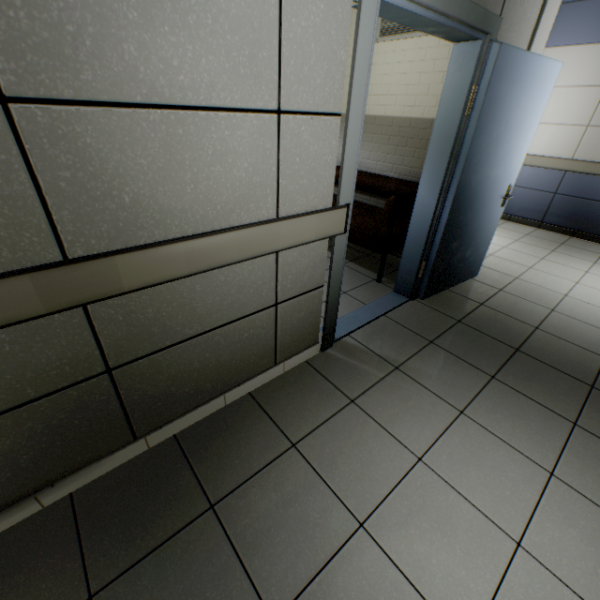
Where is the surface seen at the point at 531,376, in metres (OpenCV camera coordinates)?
(1.74, 0.58, 2.26)

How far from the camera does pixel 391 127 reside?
357 cm

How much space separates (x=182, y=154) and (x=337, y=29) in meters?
0.91

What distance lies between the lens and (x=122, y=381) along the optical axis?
1.39m

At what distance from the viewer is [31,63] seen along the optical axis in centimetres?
81

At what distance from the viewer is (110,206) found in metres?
1.06

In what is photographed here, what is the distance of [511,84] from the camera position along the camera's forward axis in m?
2.26

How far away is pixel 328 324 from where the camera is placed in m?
2.27

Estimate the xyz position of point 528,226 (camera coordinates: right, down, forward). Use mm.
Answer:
(4197, -1353, 5516)

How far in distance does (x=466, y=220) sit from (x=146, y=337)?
2846 mm

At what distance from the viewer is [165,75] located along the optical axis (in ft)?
3.29

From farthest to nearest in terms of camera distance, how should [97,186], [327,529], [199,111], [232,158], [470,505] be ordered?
1. [470,505]
2. [327,529]
3. [232,158]
4. [199,111]
5. [97,186]

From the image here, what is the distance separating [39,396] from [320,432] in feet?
4.46

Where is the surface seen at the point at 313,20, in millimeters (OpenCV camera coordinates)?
(56, -1154, 1237)

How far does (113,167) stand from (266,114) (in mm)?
653

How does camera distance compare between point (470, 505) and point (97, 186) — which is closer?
point (97, 186)

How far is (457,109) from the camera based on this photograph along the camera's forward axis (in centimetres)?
223

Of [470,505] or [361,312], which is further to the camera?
[361,312]

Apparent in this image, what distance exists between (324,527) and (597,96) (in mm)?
6622

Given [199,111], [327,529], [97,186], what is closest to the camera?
[97,186]

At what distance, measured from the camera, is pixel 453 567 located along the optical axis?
1.28 m

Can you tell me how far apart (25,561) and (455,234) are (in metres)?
3.48
